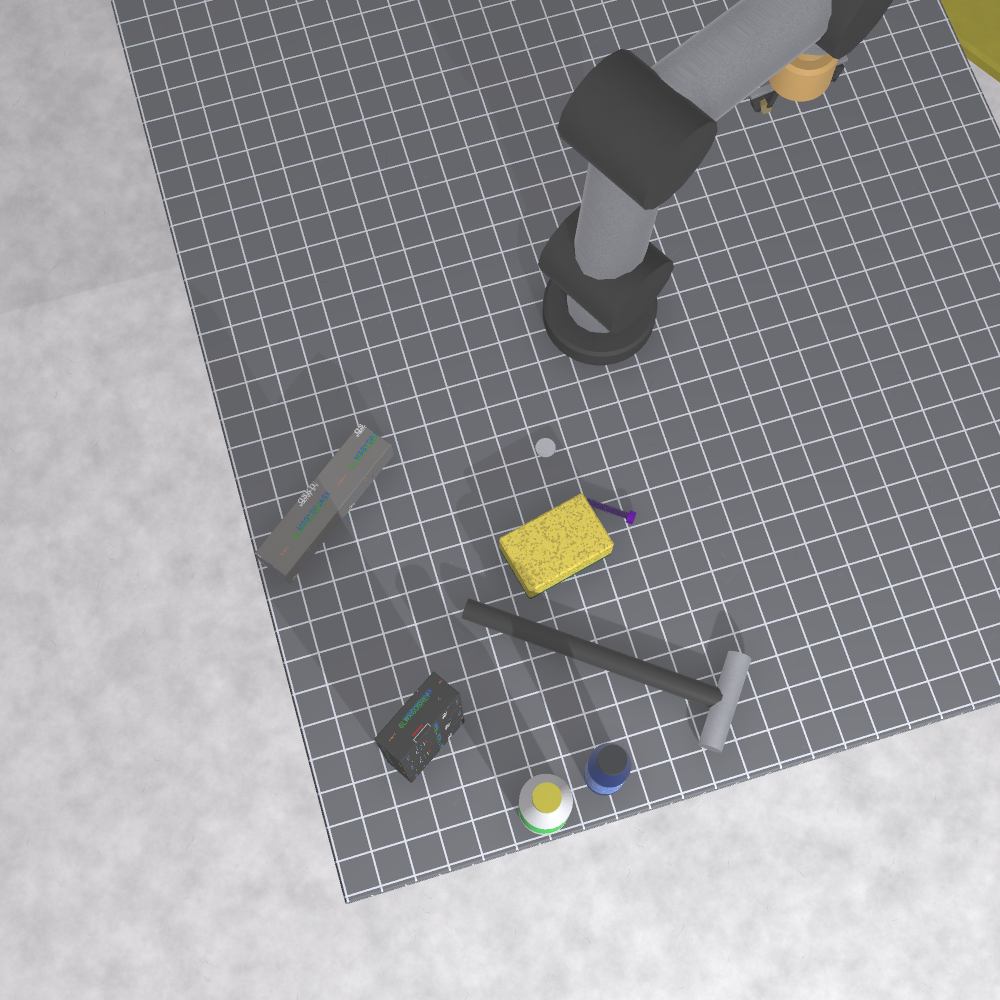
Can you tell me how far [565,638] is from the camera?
1.647 m

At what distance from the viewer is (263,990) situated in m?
2.288

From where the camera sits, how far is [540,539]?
166.5cm

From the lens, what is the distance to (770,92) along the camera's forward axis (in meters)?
1.709

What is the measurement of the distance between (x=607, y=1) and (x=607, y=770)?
1.016 m

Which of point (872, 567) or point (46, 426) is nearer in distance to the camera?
point (872, 567)

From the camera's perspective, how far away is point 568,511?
1675mm

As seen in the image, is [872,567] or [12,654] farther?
[12,654]

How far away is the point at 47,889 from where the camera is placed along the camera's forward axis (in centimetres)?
233.3

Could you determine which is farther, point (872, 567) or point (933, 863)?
point (933, 863)

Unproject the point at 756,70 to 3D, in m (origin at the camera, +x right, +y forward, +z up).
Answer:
(0.251, 1.445, 0.420)

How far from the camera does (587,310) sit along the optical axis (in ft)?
5.456

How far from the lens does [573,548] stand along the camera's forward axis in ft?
5.452

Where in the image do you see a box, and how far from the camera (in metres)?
(421,727), 1.459 metres

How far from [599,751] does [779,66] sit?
0.716m

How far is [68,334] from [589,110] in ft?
4.920

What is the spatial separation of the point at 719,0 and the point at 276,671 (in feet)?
4.099

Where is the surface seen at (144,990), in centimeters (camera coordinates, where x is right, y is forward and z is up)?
(-55.1, 228.8, -76.0)
